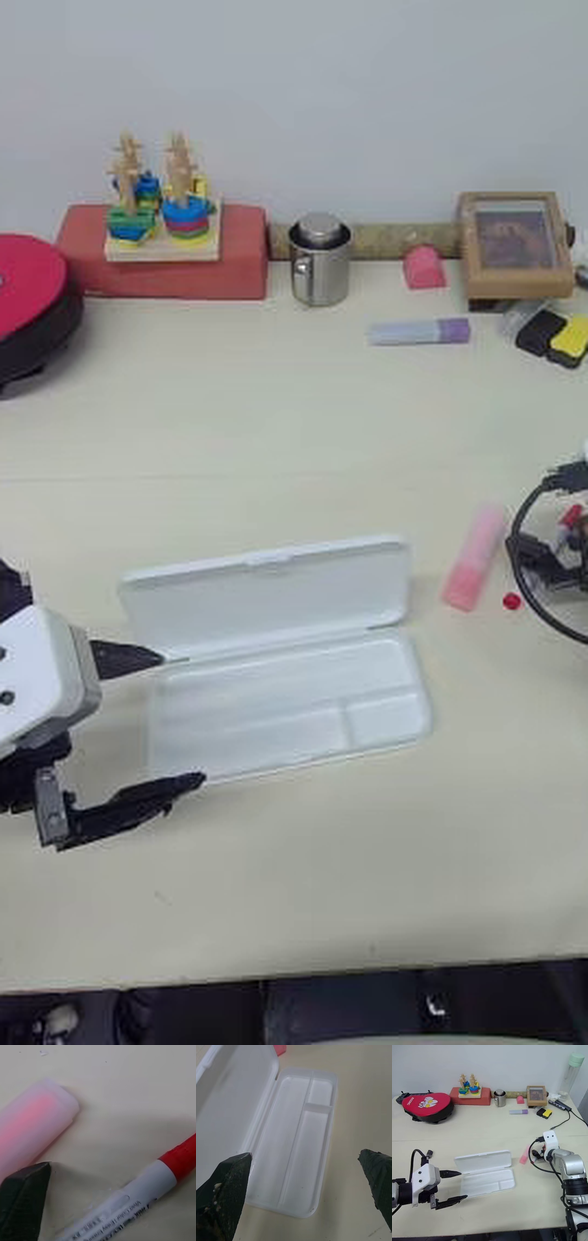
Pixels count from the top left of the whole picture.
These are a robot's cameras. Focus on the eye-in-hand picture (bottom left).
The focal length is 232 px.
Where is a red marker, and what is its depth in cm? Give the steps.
Location: (181, 1156)
Opposite edges: (114, 1193), (134, 1218)
Apparent size = sqrt((134 - 114)**2 + (1218 - 1193)**2) = 32 px
Real size ~ 1.3 cm
Depth = focal length * real size / apparent size = 232 * 1.3 / 32 = 9.4 cm
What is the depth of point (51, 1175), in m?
0.105
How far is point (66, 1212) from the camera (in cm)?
9.8
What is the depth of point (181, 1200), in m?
0.100
